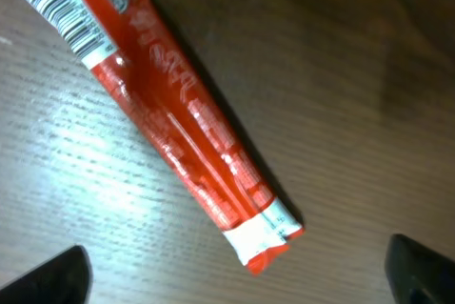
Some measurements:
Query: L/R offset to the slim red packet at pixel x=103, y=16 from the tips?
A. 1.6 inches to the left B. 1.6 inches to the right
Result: A
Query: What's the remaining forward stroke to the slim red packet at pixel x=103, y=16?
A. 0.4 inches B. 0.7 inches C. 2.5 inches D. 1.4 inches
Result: D
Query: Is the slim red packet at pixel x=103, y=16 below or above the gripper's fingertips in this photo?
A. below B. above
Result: B
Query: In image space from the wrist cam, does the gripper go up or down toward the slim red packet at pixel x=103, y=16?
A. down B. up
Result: B
